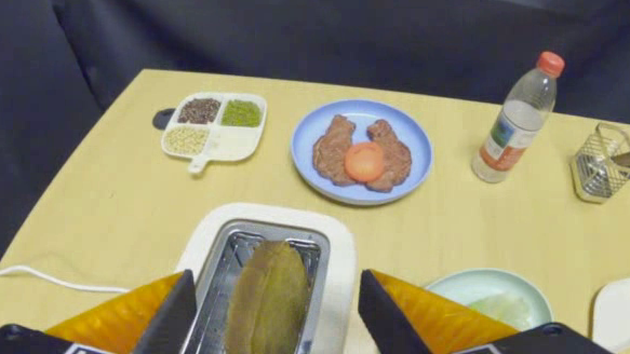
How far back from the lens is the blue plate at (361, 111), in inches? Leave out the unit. 22.4
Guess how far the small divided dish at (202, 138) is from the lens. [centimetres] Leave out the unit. 51.7
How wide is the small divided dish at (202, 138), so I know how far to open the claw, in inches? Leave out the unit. 6.2
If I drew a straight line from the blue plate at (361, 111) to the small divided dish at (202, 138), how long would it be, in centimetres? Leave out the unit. 26.1
